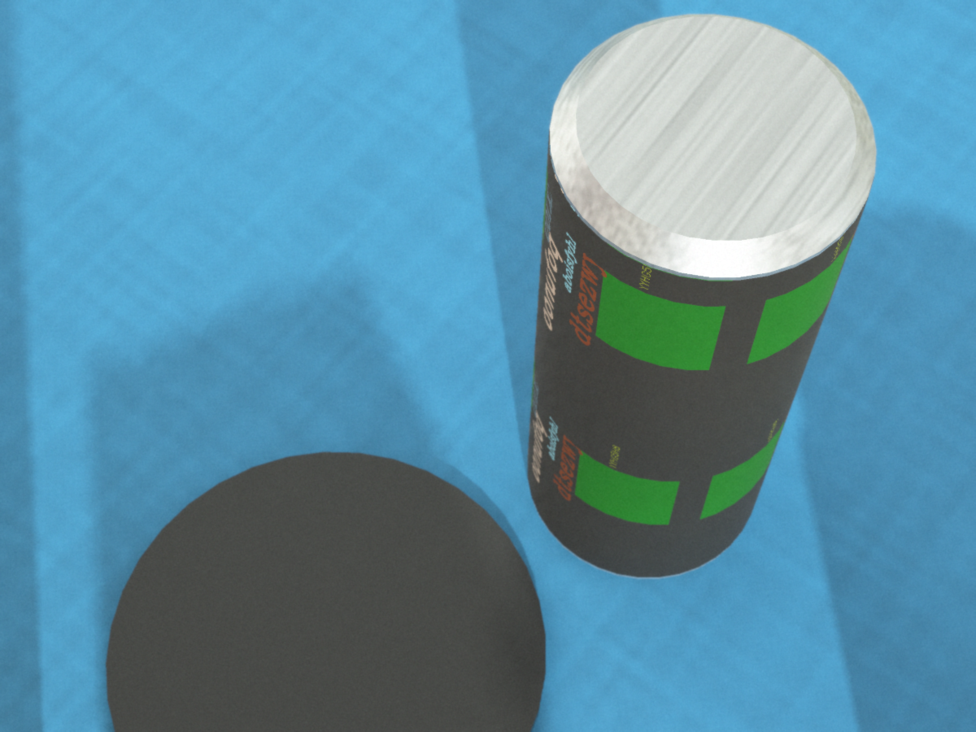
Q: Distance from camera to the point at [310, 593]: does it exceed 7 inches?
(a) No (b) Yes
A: b
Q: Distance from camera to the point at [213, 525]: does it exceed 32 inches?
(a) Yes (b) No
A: b
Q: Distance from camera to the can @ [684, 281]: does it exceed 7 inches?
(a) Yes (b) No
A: a
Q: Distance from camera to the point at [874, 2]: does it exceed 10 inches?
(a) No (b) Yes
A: b
